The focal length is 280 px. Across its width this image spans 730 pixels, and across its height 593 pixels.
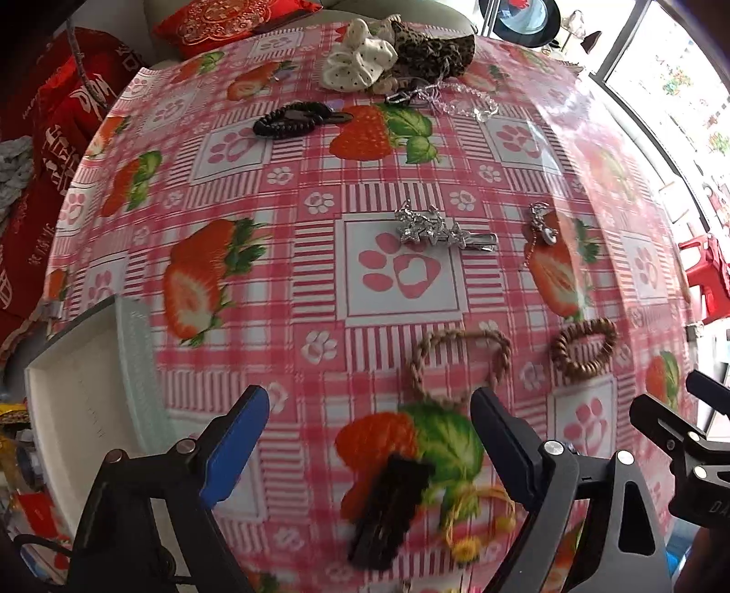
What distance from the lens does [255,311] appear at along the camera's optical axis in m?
0.16

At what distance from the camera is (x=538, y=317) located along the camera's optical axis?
15.8 centimetres

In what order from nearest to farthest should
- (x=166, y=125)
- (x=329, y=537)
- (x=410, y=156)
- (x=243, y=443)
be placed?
(x=243, y=443) < (x=329, y=537) < (x=410, y=156) < (x=166, y=125)

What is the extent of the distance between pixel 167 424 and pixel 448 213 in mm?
231

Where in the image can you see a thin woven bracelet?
(461, 360)

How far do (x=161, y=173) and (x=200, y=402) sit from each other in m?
0.21

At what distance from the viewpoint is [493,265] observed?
0.541 feet

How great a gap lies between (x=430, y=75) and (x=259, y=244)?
0.23 metres

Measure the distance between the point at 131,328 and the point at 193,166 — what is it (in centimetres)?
14.7

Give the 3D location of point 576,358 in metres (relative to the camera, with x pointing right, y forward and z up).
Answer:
(0.140, 0.150, -0.031)

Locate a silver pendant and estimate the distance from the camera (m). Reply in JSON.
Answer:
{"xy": [540, 224], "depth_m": 0.170}

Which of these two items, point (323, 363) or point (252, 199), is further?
point (252, 199)

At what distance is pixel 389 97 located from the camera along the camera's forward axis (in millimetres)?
193

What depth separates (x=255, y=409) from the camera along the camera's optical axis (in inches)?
4.00

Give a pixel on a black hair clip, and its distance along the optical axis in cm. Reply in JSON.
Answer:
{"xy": [390, 510], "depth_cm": 12.8}

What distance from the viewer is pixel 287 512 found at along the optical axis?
131 millimetres

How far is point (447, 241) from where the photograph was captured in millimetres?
165

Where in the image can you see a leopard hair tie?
[434, 46]

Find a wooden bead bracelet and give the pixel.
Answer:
(583, 346)

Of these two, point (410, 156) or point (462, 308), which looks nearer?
point (462, 308)

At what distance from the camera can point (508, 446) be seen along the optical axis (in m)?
0.07

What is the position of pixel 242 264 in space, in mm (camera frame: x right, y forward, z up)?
(-80, 164, 30)

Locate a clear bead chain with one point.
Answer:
[461, 100]
